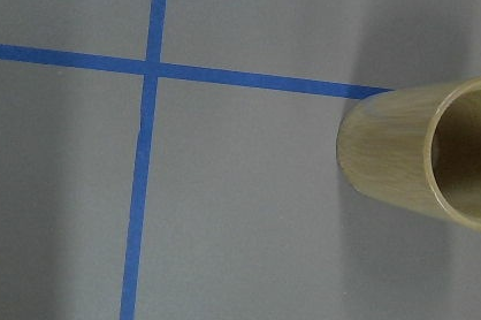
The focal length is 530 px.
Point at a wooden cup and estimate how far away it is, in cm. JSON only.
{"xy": [473, 153], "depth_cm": 36.0}
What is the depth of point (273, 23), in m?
0.386
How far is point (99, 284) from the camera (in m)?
0.378
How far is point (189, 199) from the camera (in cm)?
38.3
